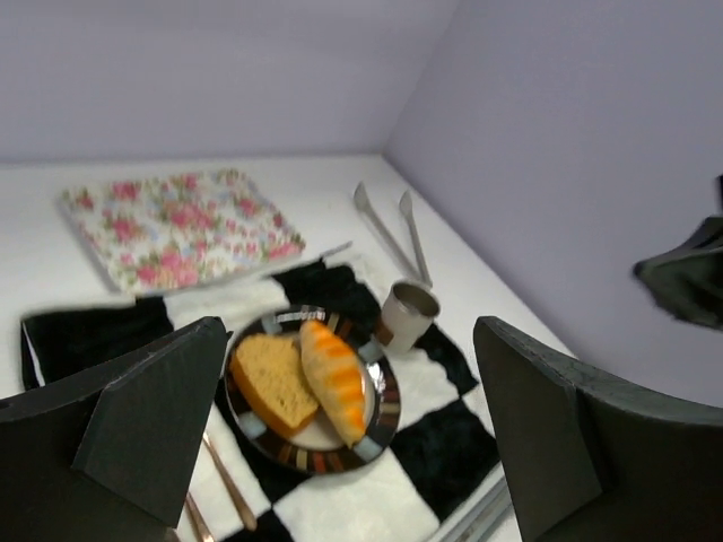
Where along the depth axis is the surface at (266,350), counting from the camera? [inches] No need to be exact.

20 inches

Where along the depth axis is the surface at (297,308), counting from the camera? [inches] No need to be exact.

23 inches

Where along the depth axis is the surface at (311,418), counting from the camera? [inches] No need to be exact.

20 inches

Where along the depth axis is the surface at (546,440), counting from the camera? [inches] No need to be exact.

4 inches

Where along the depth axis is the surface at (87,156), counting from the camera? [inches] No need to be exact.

26 inches

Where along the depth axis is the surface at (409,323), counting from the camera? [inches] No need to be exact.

24 inches

